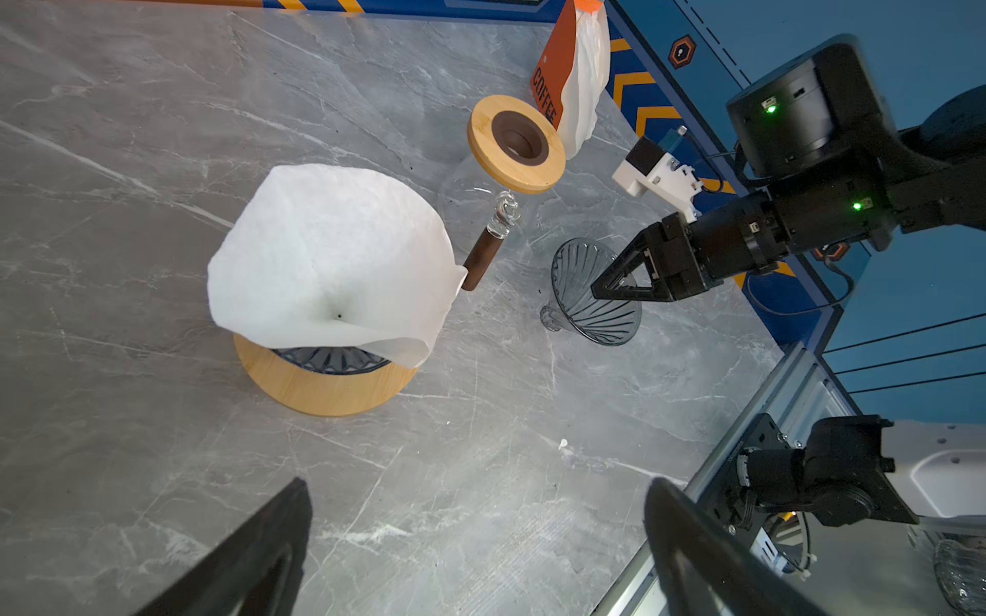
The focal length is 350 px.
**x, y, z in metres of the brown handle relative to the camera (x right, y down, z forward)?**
(0.007, -0.048, 0.316)

